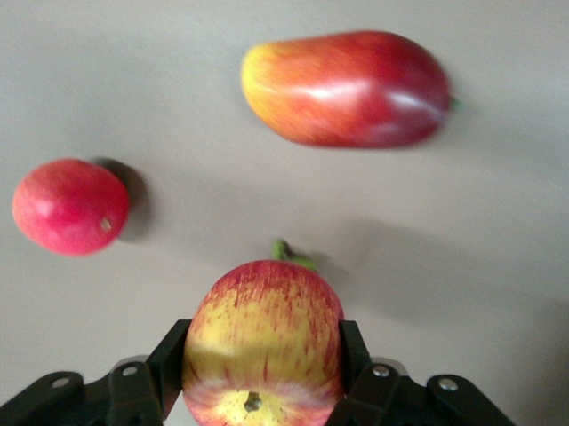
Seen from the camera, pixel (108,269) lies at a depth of 0.342 meters.
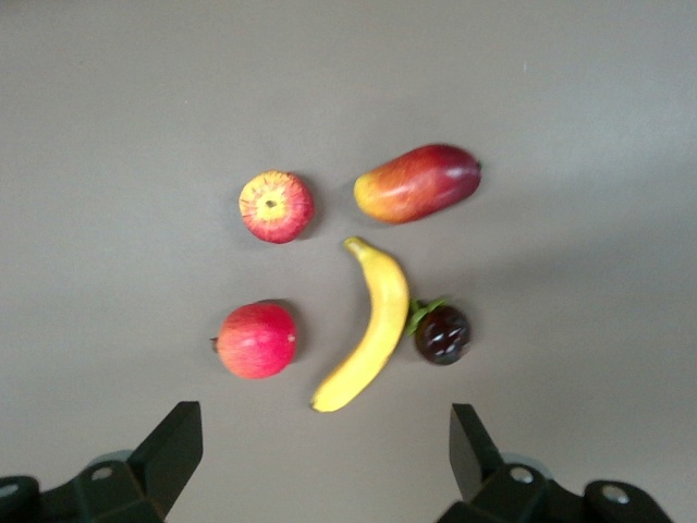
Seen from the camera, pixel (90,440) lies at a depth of 0.506 meters.
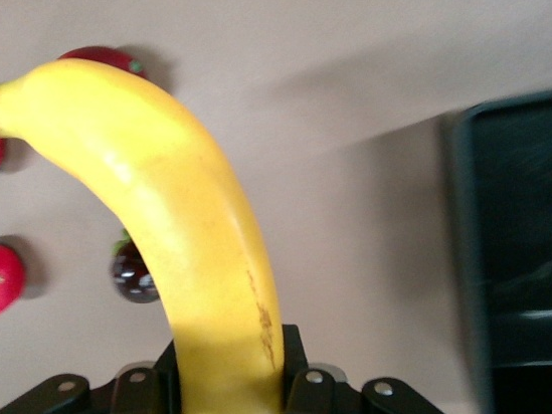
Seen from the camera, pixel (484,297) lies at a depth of 0.325 meters.
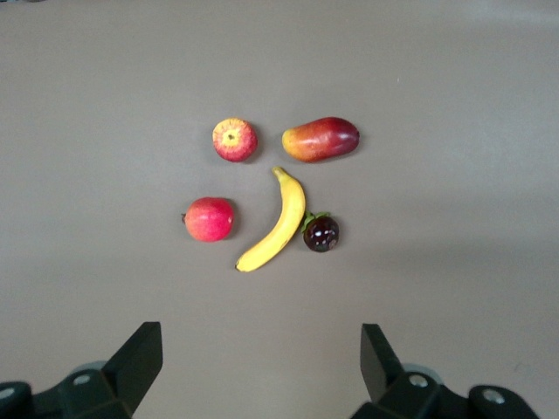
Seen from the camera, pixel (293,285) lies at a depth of 0.608 meters.
